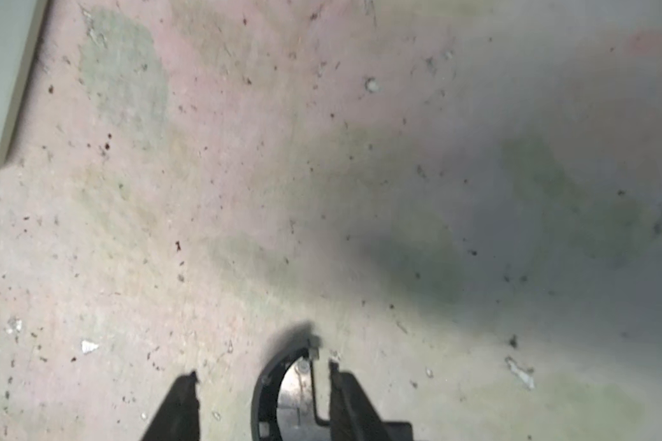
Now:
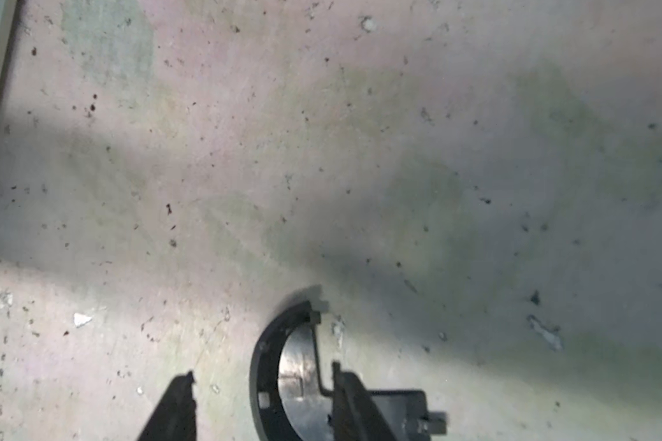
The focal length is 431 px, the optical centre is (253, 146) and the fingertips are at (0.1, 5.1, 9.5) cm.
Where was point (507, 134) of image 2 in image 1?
[493, 193]
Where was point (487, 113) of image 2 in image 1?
[476, 173]
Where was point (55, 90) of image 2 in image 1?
[71, 128]
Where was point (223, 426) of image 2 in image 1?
out of view
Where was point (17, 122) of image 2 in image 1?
[32, 156]
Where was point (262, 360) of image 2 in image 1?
[263, 392]
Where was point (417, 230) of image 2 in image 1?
[409, 276]
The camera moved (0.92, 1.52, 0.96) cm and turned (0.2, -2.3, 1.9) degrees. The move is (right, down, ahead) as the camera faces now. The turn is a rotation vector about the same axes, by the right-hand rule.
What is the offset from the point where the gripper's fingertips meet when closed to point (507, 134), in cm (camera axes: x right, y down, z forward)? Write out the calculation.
Same point in image 1: (493, 193)
Lens distortion: small
Corrected for the turn = (493, 193) rotated by (-0.2, 2.3, -1.9) degrees = (518, 187)
Parallax in y = 187 - 134 = 53 px
Pixels from centre = 187 - 146 = 41 px
Depth = (focal length * move down - pixels from centre * move ahead) / parallax = (431 * 1.52 - 41 * 0.96) / 53 = (655.12 - 39.36) / 53 = 615.76 / 53 = 11.6 cm
Right of the camera = (x - centre x) * depth / focal length = (507 - 253) * 11.6 / 431 = 6.8 cm
Down from the camera = (y - centre y) * depth / focal length = (134 - 146) * 11.6 / 431 = -0.3 cm
Offset = (right, down, depth) - fingertips = (6.8, -0.3, 11.6) - (0.1, 5.1, 9.5) = (6.7, -5.4, 2.1) cm
If I closed now, would that point be between the fingertips? no
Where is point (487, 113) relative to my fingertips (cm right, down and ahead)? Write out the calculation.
Same point in image 1: (476, 173)
Lens distortion: small
Corrected for the turn = (476, 173) rotated by (-0.2, 2.3, -1.9) degrees = (499, 167)
Parallax in y = 167 - 113 = 54 px
Pixels from centre = 167 - 146 = 21 px
Depth = (focal length * move down - pixels from centre * move ahead) / parallax = (431 * 1.52 - 21 * 0.96) / 54 = (655.12 - 20.16) / 54 = 634.96 / 54 = 11.8 cm
Right of the camera = (x - centre x) * depth / focal length = (487 - 253) * 11.8 / 431 = 6.4 cm
Down from the camera = (y - centre y) * depth / focal length = (113 - 146) * 11.8 / 431 = -0.9 cm
Offset = (right, down, depth) - fingertips = (6.4, -0.9, 11.8) - (0.1, 5.1, 9.5) = (6.3, -6.0, 2.3) cm
If I closed now, would that point be between the fingertips? no
